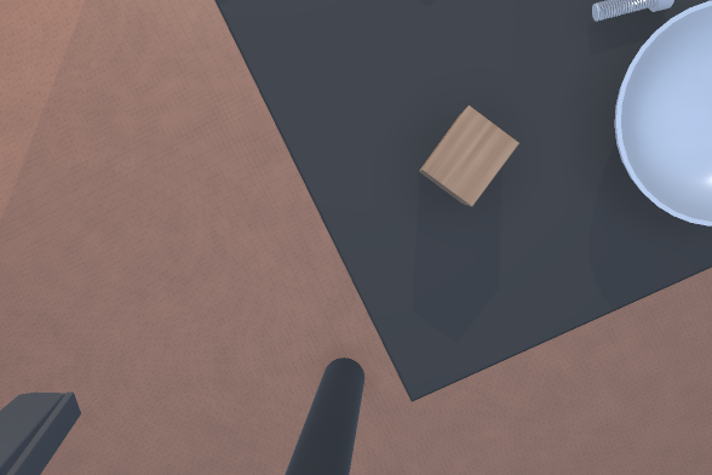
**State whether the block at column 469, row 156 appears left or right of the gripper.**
right

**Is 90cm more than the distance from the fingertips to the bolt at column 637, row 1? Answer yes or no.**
yes

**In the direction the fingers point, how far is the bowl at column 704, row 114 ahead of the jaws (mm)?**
352mm

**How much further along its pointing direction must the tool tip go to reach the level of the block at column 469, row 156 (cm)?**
28.6cm

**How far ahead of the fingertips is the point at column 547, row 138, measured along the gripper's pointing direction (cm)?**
34.7cm

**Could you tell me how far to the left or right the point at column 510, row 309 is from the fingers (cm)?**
7.8cm right

